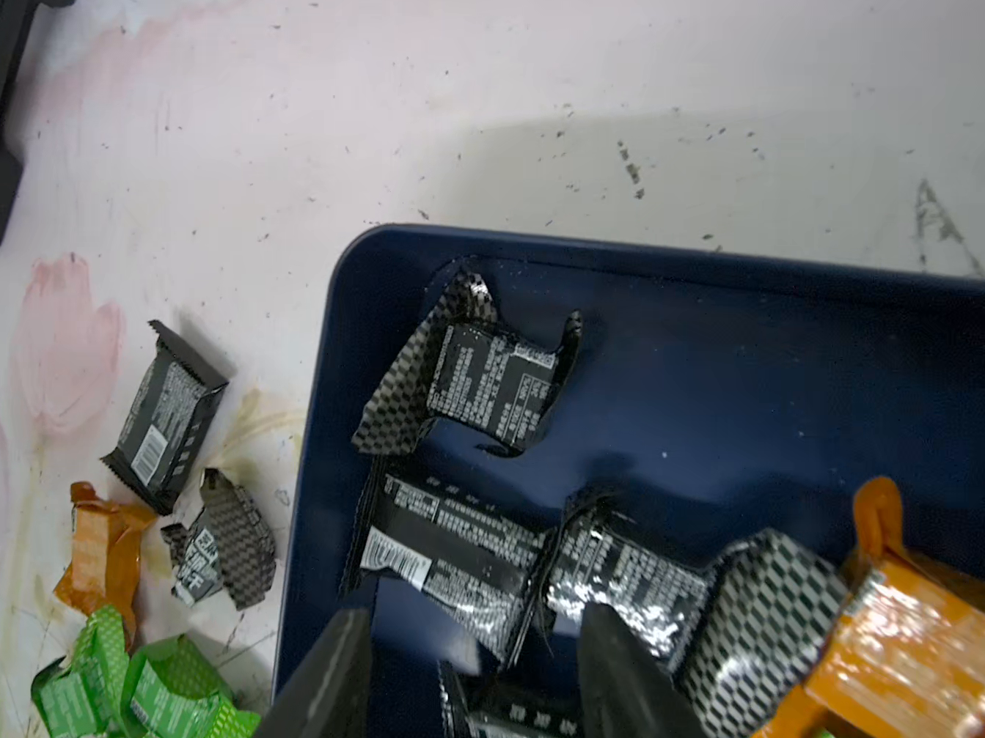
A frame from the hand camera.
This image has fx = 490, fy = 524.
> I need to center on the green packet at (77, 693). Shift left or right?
left
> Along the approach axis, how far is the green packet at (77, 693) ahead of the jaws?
96 mm
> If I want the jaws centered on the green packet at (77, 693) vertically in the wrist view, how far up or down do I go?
181 mm down
